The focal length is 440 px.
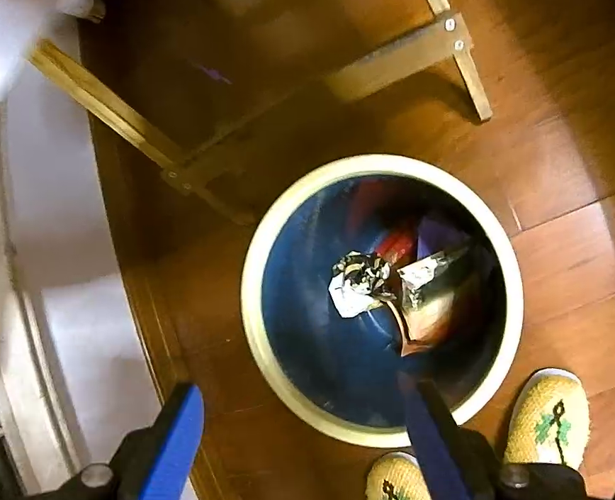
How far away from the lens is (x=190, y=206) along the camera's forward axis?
74.0 cm

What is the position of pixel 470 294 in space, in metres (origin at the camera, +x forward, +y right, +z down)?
(0.459, 0.183, 0.048)

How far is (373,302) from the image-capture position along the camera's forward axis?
0.519 m

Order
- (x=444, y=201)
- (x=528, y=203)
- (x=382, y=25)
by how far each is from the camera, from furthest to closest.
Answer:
(x=382, y=25), (x=528, y=203), (x=444, y=201)

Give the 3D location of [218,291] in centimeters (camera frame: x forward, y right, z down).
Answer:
(71.6, -15.0, 7.0)

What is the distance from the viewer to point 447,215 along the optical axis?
455 mm

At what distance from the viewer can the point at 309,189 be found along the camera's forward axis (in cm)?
37.2

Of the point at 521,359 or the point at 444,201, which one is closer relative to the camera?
the point at 444,201

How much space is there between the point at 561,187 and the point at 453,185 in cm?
27.8

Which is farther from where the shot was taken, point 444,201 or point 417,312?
point 417,312

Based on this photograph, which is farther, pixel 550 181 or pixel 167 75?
pixel 167 75

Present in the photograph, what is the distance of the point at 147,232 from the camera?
31.00 inches

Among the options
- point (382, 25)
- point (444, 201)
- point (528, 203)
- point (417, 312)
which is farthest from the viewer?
point (382, 25)

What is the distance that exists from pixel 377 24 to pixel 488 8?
0.174 meters

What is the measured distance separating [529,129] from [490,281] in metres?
0.219

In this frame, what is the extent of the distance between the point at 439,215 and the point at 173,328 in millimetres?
522

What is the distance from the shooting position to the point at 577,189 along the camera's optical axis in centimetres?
47.8

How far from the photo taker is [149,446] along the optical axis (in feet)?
0.278

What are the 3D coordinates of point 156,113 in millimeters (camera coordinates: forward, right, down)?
(798, -298, -274)

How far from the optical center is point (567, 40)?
0.469 meters

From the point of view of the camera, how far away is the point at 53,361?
0.517 metres

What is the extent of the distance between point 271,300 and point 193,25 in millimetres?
637

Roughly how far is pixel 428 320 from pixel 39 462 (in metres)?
0.565
